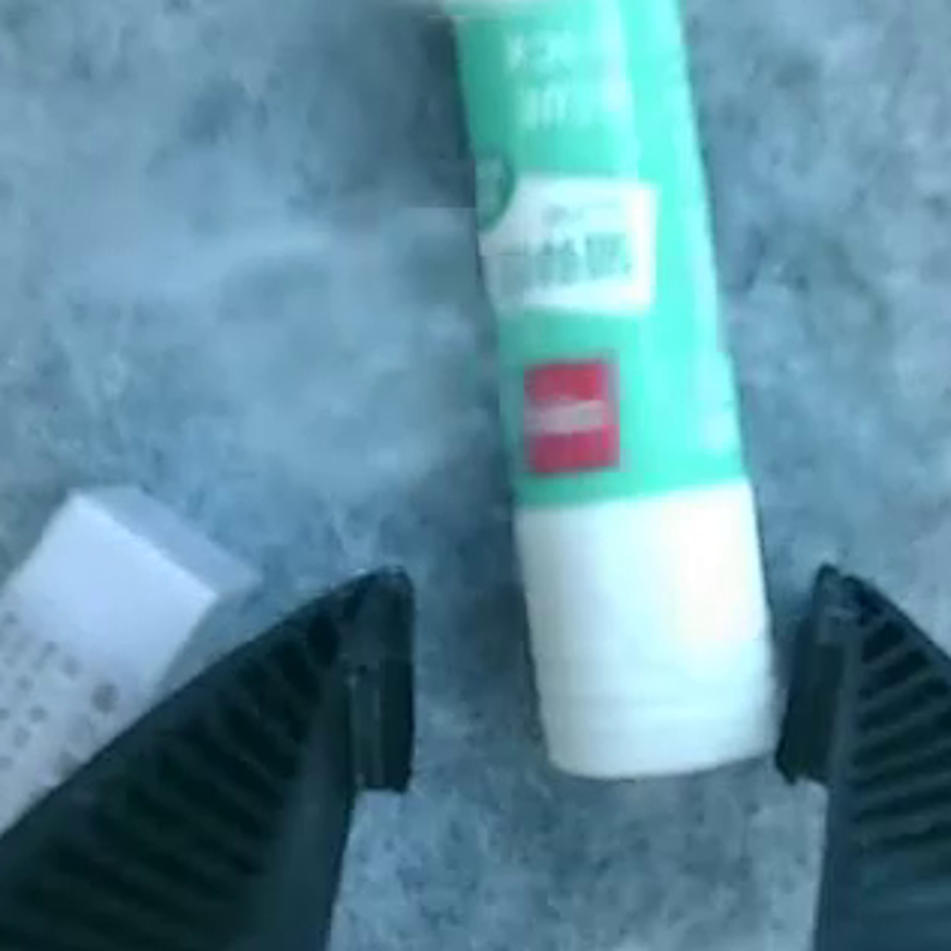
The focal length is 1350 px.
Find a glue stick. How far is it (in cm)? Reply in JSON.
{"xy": [597, 323], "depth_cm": 12.6}
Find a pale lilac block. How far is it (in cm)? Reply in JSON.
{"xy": [10, 717], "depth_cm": 12.6}
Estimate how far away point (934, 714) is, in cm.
10.5
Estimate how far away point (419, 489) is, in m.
0.139
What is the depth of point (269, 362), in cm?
14.0
